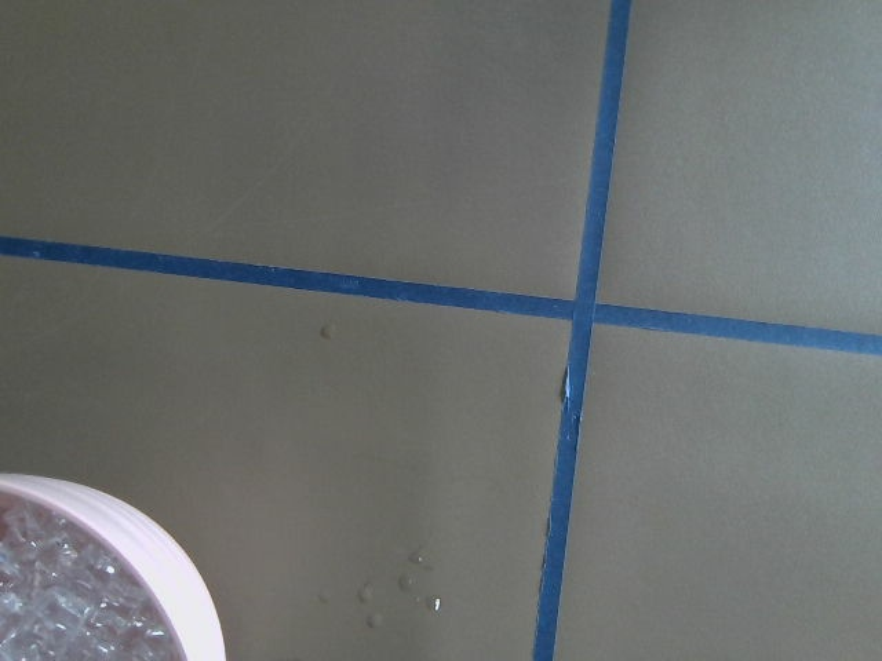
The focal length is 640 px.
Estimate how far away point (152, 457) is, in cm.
33.3
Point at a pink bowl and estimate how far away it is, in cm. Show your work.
Pixel: (138, 530)
Opposite edges: (47, 478), (222, 637)
Size in pixels = sqrt((222 - 47)^2 + (637 - 478)^2) = 236 px
Physical size ≈ 10.1 cm
Distance = focal length * physical size / size in pixels = 640 * 10.1 / 236 = 27.4 cm
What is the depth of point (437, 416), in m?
0.328
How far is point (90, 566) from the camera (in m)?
0.293
